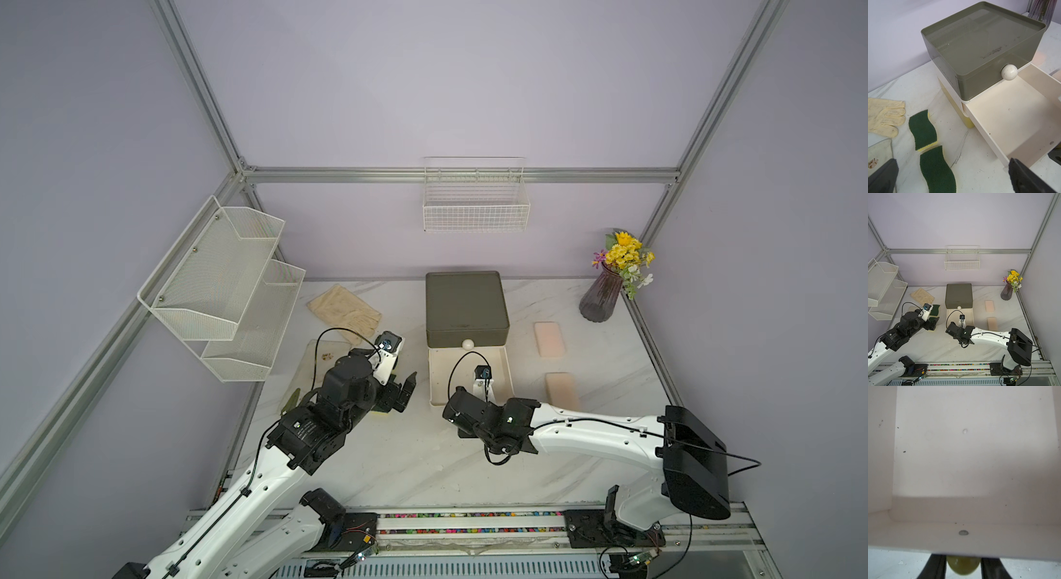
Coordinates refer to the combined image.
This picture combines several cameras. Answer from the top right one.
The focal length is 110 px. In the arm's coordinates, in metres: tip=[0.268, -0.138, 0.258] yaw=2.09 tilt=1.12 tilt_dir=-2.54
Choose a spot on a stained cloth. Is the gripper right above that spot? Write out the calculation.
Stained cloth: pixel (870, 169)
Where the gripper would land: (971, 183)
Error right in the image ≈ -0.295 m
Error up in the image ≈ 0.035 m
Image right, in the arm's axes = (cos(yaw), sin(yaw)) = (cos(2.09), sin(2.09)) = (-0.496, 0.868)
Image up, in the arm's axes = (-sin(yaw), cos(yaw)) = (-0.868, -0.496)
Move = error right × image right + error up × image up = -0.295 × (-0.496, 0.868) + 0.035 × (-0.868, -0.496) = (0.116, -0.273) m
New position = tip + move = (0.268, -0.138) + (0.116, -0.273) = (0.384, -0.411) m
Length of the move = √(0.116² + (-0.273)²) = 0.297 m
Lined up (within 0.02 m)? 0.297 ≥ 0.02, so no
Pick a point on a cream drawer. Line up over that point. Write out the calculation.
Cream drawer: pixel (988, 135)
Where the gripper would land: (971, 183)
Error right in the image ≈ 0.046 m
Error up in the image ≈ 0.062 m
Image right, in the arm's axes = (cos(yaw), sin(yaw)) = (cos(2.09), sin(2.09)) = (-0.496, 0.868)
Image up, in the arm's axes = (-sin(yaw), cos(yaw)) = (-0.868, -0.496)
Move = error right × image right + error up × image up = 0.046 × (-0.496, 0.868) + 0.062 × (-0.868, -0.496) = (-0.077, 0.009) m
New position = tip + move = (0.268, -0.138) + (-0.077, 0.009) = (0.191, -0.129) m
Length of the move = √((-0.077)² + 0.009²) = 0.078 m
Lined up to begin with (within 0.02 m)? 0.078 ≥ 0.02, so no
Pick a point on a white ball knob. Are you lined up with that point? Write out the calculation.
White ball knob: pixel (1009, 72)
Where the gripper would land: (971, 183)
Error right in the image ≈ 0.095 m
Error up in the image ≈ 0.151 m
Image right, in the arm's axes = (cos(yaw), sin(yaw)) = (cos(2.09), sin(2.09)) = (-0.496, 0.868)
Image up, in the arm's axes = (-sin(yaw), cos(yaw)) = (-0.868, -0.496)
Move = error right × image right + error up × image up = 0.095 × (-0.496, 0.868) + 0.151 × (-0.868, -0.496) = (-0.178, 0.008) m
New position = tip + move = (0.268, -0.138) + (-0.178, 0.008) = (0.090, -0.130) m
Length of the move = √((-0.178)² + 0.008²) = 0.178 m
Lined up (within 0.02 m)? 0.178 ≥ 0.02, so no
